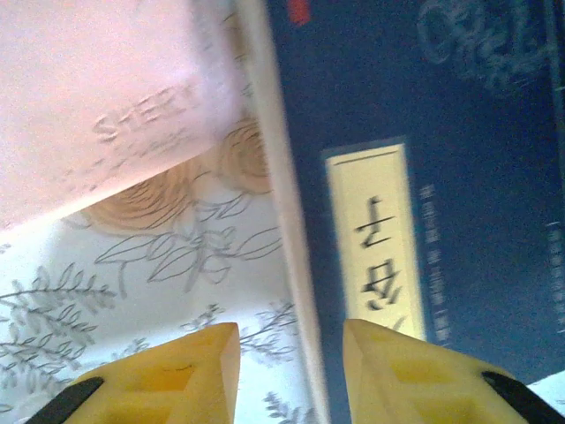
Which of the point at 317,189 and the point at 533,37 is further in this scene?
the point at 533,37

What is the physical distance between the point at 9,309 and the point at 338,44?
13.0 centimetres

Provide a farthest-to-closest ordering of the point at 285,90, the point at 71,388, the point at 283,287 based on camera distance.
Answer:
the point at 283,287
the point at 285,90
the point at 71,388

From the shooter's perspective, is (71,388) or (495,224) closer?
(71,388)

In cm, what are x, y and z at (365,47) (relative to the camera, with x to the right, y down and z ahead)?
(2.6, -5.2, 10.9)

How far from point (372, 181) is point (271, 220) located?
0.121 feet

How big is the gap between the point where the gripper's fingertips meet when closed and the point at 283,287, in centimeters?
3.1

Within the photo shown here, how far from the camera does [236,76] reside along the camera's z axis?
0.376 feet

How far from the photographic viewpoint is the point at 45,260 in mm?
106

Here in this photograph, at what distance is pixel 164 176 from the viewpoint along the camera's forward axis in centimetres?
11.2

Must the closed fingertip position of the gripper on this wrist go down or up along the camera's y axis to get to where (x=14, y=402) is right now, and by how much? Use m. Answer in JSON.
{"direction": "down", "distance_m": 0.025}

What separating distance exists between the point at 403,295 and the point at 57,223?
0.115m

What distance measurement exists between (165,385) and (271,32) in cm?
9.7

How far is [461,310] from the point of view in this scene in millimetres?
128

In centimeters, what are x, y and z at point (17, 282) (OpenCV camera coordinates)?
(-8.2, 2.1, 10.4)

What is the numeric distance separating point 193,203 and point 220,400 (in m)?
0.063

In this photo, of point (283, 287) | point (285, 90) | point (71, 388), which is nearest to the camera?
point (71, 388)

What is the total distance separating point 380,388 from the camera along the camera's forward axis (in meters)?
0.060

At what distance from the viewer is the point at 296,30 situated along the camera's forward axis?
102mm

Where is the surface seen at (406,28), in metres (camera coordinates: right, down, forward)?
(0.040, -0.061, 0.113)

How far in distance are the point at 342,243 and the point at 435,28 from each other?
80 millimetres

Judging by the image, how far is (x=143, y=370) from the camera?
6.9 cm

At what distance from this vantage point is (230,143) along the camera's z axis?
0.381 ft

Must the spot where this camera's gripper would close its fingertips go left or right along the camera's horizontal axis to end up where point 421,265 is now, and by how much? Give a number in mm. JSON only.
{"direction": "right", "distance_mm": 46}

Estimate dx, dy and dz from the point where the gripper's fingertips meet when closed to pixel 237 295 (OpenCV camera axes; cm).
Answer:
(-1.9, -0.5, 2.6)

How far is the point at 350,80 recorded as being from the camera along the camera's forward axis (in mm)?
108
